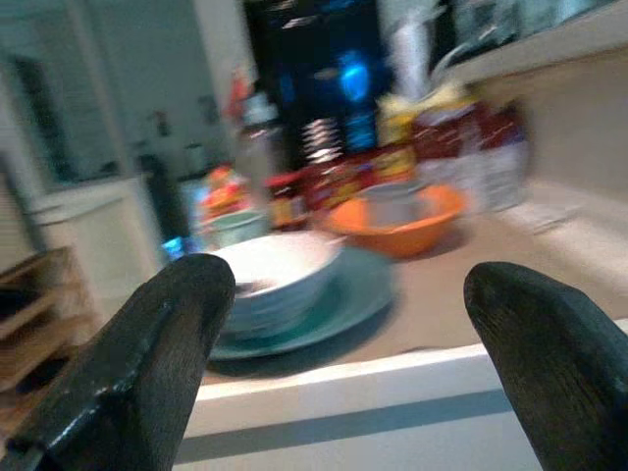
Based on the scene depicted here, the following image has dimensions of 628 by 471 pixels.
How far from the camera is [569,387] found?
0.214 feet

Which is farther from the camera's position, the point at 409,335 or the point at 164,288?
the point at 409,335

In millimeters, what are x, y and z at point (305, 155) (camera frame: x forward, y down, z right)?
(791, -156, -25)

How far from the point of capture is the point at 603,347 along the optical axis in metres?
0.06

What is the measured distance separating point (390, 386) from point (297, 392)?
67 mm

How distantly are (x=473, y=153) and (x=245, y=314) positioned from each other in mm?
421

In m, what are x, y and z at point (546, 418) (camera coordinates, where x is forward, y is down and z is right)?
(0.072, 0.033, 0.041)

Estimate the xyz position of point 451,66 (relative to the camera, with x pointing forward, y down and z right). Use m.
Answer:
(0.788, -0.332, 0.263)

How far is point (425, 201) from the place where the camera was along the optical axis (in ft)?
1.63

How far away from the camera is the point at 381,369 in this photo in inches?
11.29

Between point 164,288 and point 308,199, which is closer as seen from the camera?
point 164,288

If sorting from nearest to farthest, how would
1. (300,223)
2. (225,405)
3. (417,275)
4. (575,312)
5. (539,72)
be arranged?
(575,312) → (225,405) → (417,275) → (539,72) → (300,223)

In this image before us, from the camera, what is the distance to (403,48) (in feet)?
2.52

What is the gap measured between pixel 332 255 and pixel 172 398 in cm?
29.1

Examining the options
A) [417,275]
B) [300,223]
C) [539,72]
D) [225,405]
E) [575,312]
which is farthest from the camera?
[300,223]

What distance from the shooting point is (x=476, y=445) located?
1.048ft

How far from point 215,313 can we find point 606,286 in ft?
1.23

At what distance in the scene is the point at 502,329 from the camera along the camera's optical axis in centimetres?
8.7

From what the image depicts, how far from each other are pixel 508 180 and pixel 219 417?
1.646ft

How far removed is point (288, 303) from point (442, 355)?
125mm

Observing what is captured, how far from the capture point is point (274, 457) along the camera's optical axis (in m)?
0.32

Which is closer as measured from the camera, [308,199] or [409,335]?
[409,335]

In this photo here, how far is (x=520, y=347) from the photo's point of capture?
0.08 meters
